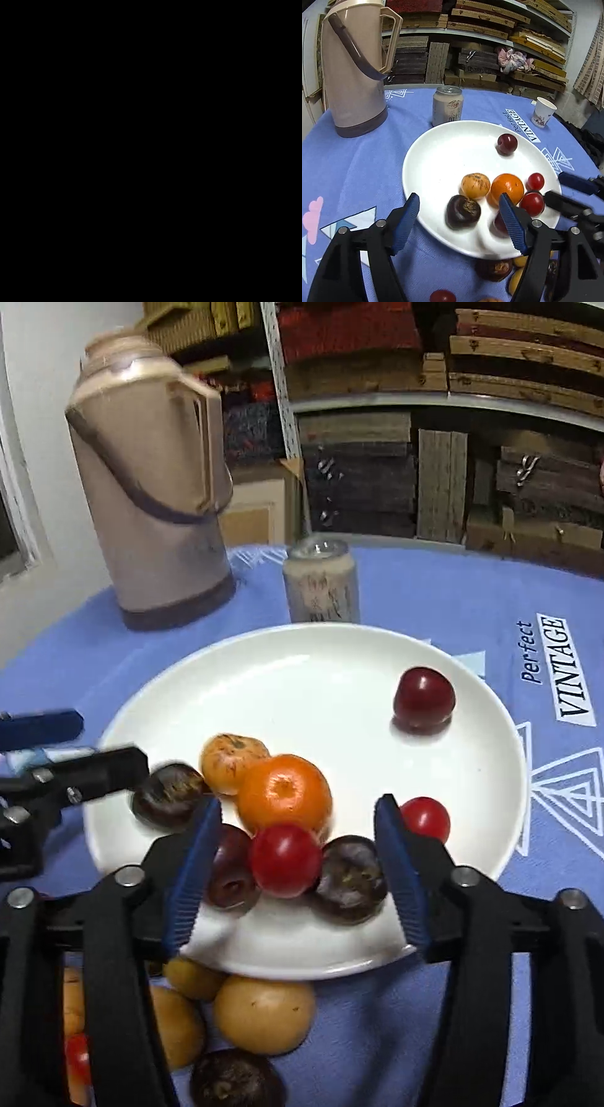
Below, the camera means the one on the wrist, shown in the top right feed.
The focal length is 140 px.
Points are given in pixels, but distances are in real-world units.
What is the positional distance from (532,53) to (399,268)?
1.609 metres

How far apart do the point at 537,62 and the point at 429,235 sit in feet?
5.010

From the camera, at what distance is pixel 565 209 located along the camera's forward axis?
92 millimetres

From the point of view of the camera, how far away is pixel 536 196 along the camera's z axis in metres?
0.144

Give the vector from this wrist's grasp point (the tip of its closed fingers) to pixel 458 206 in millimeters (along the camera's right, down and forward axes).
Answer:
(0, 23, 28)

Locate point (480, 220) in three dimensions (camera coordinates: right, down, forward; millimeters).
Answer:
(36, 91, 170)

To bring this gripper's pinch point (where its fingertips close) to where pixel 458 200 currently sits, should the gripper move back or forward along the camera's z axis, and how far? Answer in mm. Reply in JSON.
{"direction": "forward", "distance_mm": 35}

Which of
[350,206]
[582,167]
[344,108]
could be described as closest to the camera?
[350,206]

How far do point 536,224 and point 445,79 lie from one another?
4.265 ft

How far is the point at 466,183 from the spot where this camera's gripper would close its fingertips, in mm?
51

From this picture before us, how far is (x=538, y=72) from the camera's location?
1.039 meters

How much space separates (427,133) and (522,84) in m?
1.303

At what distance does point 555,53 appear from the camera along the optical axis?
91.2 centimetres

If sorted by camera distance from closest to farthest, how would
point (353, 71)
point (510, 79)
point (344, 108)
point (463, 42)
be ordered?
1. point (353, 71)
2. point (344, 108)
3. point (463, 42)
4. point (510, 79)

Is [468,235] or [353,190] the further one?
[353,190]

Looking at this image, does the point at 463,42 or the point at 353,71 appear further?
the point at 463,42

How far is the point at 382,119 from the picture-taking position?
1.052 ft

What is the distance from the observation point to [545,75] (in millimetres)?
1038

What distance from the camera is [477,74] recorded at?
1.145 metres

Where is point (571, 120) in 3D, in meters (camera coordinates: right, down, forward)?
(1.324, -0.364, 1.181)

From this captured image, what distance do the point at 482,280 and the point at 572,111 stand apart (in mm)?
1763

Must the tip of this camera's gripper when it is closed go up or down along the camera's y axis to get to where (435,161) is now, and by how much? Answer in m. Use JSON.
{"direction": "up", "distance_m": 0.024}

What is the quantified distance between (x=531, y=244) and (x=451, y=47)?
142.5cm

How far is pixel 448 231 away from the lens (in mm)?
145

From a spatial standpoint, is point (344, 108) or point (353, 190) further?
point (344, 108)

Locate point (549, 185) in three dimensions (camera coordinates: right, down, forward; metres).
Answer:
(0.169, 0.059, 0.205)

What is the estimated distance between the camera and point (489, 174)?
23.2 cm
